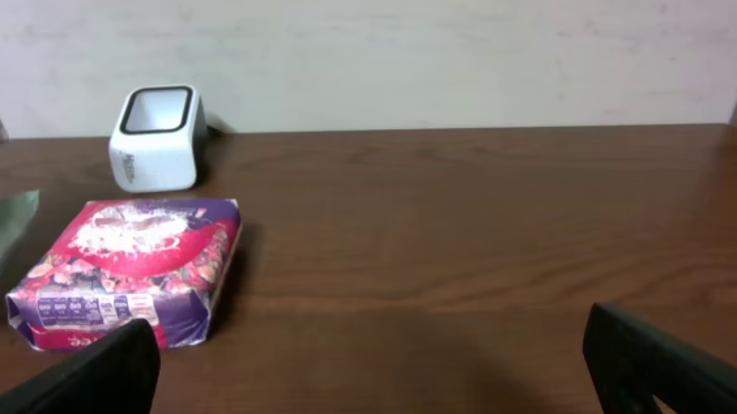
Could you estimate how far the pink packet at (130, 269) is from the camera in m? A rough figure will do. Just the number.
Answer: 0.28
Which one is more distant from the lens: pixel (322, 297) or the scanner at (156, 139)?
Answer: scanner at (156, 139)
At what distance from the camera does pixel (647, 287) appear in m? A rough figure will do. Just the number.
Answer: 0.34
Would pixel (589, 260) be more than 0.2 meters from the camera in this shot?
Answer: yes
